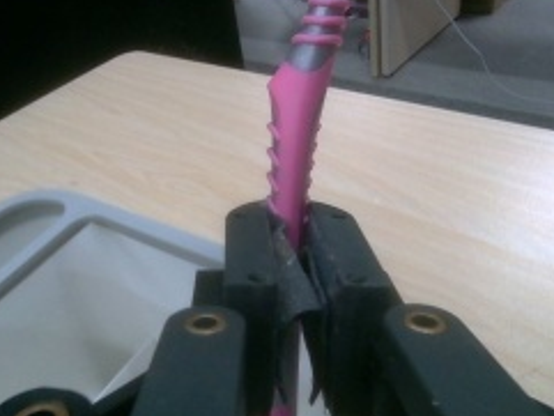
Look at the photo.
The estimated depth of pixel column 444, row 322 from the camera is 7 centimeters.
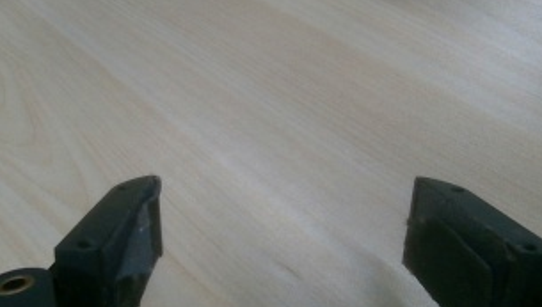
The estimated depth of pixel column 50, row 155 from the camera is 16 centimeters.
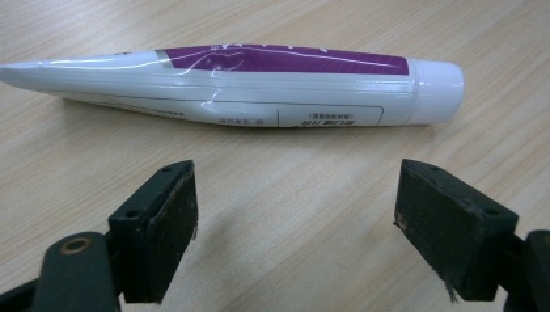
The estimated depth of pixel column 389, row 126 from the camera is 14 centimeters.
